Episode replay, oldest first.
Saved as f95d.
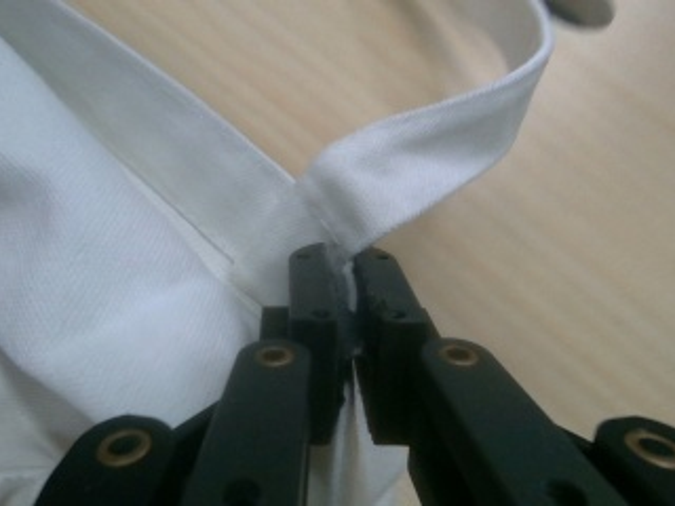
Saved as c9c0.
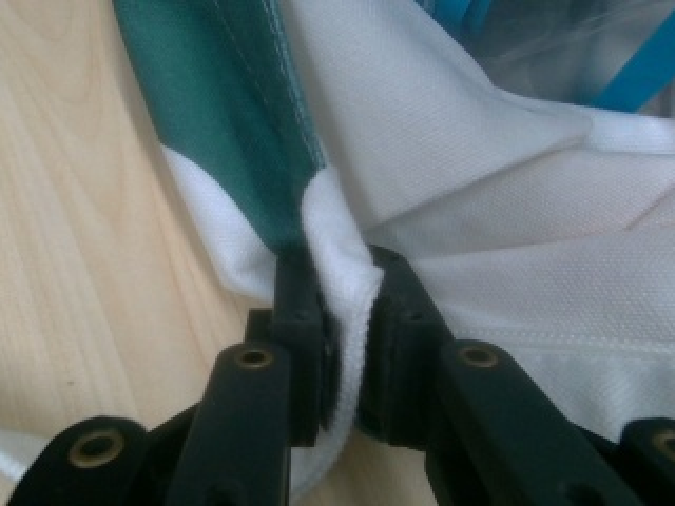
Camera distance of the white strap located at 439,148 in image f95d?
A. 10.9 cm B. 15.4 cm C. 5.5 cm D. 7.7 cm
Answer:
A. 10.9 cm
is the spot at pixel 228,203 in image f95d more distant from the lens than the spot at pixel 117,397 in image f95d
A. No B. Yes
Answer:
B. Yes
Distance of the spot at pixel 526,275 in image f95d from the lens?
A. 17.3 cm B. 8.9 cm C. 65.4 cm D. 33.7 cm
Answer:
A. 17.3 cm
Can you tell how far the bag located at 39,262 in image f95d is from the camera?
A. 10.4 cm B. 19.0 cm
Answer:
A. 10.4 cm
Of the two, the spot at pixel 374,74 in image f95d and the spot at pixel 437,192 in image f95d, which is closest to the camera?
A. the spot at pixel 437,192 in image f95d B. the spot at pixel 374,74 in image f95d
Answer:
A. the spot at pixel 437,192 in image f95d
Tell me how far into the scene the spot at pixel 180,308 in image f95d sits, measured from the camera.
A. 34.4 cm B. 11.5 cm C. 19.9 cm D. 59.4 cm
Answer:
B. 11.5 cm
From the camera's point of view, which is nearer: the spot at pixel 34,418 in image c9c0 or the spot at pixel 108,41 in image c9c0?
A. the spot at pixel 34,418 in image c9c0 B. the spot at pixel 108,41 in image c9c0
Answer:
A. the spot at pixel 34,418 in image c9c0
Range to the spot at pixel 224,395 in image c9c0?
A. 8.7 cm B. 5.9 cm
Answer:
B. 5.9 cm
